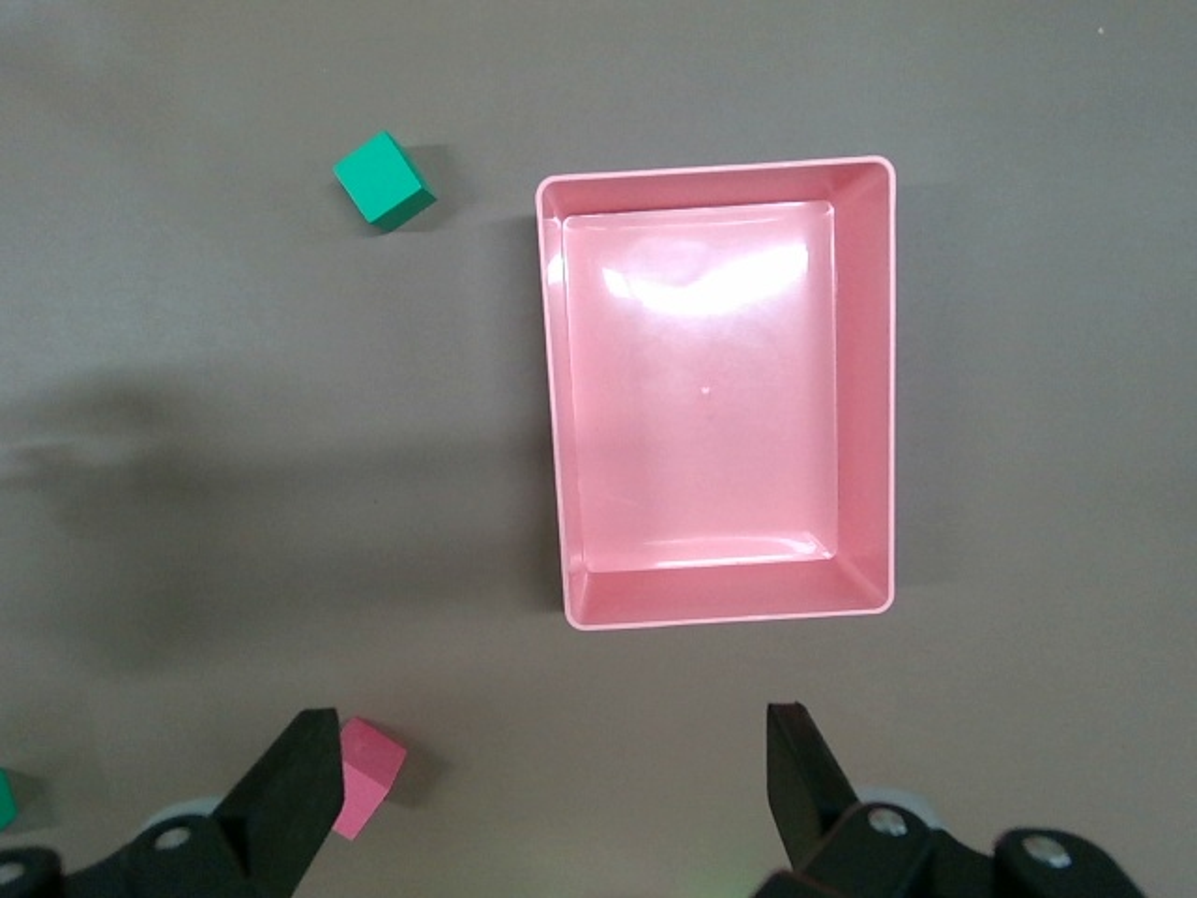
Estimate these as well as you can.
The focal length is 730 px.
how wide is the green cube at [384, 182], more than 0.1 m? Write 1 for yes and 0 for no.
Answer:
0
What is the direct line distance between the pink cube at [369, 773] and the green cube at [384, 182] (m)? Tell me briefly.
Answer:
Close to 0.475 m.
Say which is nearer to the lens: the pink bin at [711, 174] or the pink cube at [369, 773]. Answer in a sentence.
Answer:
The pink bin is closer.
